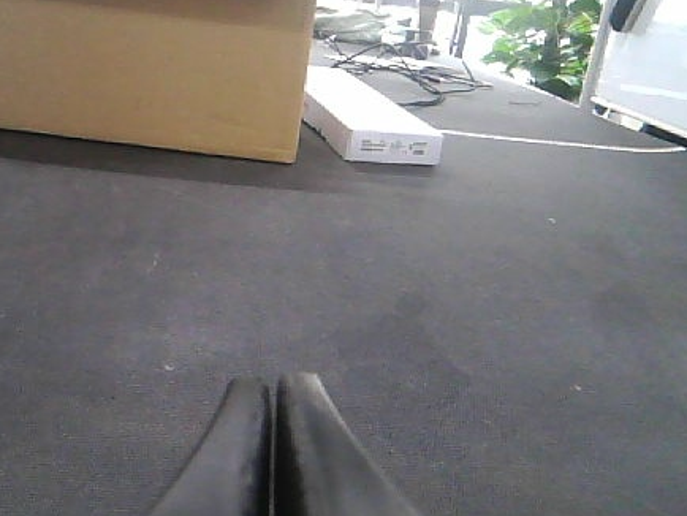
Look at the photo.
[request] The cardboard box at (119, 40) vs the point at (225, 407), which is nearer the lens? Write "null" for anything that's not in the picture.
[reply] point at (225, 407)
